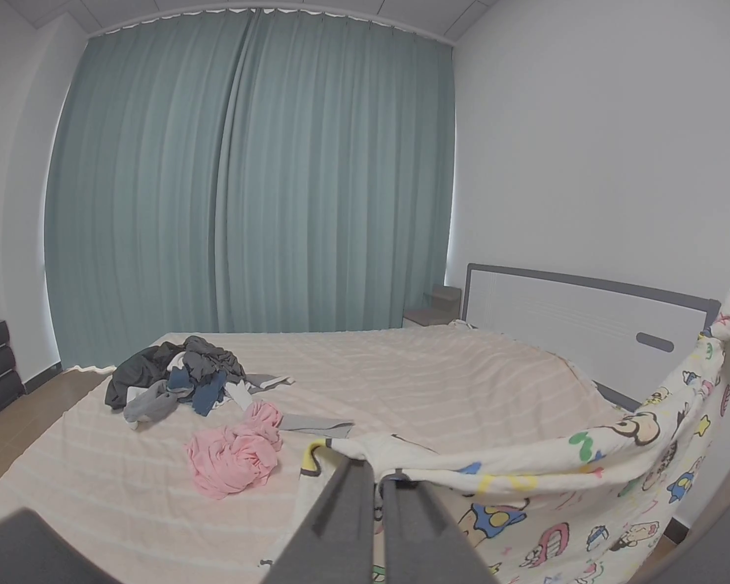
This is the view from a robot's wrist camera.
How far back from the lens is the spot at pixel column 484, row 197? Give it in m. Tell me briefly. From the lens, the spot at pixel column 484, row 197 is about 1.587 m away.
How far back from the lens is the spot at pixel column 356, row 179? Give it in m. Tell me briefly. From the lens, the spot at pixel column 356, row 179 is about 1.718 m away.
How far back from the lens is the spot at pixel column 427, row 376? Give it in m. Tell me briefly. From the lens, the spot at pixel column 427, row 376 is about 0.972 m away.
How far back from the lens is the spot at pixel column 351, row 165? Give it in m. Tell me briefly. From the lens, the spot at pixel column 351, row 165 is about 1.700 m away.
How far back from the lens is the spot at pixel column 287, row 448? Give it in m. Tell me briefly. From the lens, the spot at pixel column 287, row 448 is about 0.557 m away.
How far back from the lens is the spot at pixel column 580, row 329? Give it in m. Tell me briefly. From the lens, the spot at pixel column 580, row 329 is about 0.893 m away.
